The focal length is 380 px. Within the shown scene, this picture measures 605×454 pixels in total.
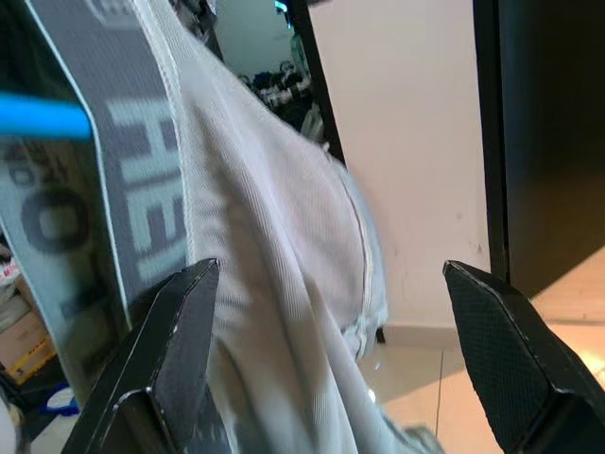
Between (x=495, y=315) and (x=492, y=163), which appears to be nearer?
(x=495, y=315)

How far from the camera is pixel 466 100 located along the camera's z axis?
34.36 inches

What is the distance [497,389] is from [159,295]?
0.077 meters

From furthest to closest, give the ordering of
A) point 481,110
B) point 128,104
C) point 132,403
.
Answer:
point 481,110 → point 128,104 → point 132,403

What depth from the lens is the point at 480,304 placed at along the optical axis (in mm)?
91

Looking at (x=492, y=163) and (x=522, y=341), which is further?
(x=492, y=163)

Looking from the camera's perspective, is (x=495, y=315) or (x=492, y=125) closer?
(x=495, y=315)

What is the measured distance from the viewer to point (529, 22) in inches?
33.88

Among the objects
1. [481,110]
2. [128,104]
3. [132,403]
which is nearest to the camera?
[132,403]

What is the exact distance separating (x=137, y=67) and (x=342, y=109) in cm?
87.2

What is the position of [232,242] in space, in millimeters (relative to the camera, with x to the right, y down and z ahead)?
(-23, 7, 128)

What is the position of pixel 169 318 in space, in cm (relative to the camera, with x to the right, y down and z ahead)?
(-2.7, 2.0, 7.8)

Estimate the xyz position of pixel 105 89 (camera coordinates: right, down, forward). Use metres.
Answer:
(-0.046, -0.031, 0.090)

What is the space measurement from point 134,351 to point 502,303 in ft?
0.255

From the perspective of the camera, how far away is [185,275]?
0.090 m

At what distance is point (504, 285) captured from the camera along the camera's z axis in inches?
3.61

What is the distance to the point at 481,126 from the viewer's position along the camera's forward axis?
0.879m

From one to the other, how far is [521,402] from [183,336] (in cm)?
6.8

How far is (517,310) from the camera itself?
0.269 ft

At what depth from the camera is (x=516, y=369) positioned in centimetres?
7.5

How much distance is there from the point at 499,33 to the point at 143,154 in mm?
957

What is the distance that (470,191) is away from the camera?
917 millimetres
